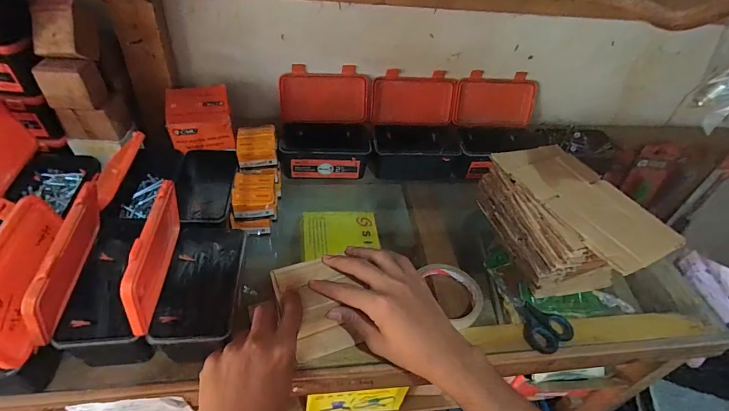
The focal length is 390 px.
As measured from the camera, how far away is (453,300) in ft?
1.632

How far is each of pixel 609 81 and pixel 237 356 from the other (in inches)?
29.84

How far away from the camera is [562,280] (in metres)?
0.503

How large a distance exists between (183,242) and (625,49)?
75.2 cm

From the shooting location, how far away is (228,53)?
0.593 metres

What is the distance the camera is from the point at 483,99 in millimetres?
683

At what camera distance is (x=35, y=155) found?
52.4cm

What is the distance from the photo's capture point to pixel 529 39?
0.628 metres

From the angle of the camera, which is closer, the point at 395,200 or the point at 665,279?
the point at 665,279

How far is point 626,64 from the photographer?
682 mm

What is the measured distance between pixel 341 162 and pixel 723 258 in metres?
1.422

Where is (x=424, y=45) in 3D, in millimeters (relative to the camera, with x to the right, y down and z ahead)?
(95, -253, 616)

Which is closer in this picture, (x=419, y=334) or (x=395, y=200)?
(x=419, y=334)

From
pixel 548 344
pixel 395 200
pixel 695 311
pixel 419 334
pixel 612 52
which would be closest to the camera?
pixel 419 334

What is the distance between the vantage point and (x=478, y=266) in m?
0.757

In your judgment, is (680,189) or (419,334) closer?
(419,334)

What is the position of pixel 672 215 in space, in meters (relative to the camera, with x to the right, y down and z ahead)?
(0.757, 0.025, 0.952)

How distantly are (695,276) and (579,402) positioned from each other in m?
0.307

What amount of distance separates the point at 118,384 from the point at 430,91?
0.591 metres

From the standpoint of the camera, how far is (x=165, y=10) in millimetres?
543

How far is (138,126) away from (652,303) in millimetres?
794

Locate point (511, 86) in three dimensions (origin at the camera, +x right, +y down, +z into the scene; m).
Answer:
(0.258, -0.208, 0.678)

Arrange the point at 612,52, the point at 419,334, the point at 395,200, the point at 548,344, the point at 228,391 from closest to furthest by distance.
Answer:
the point at 228,391, the point at 419,334, the point at 548,344, the point at 612,52, the point at 395,200
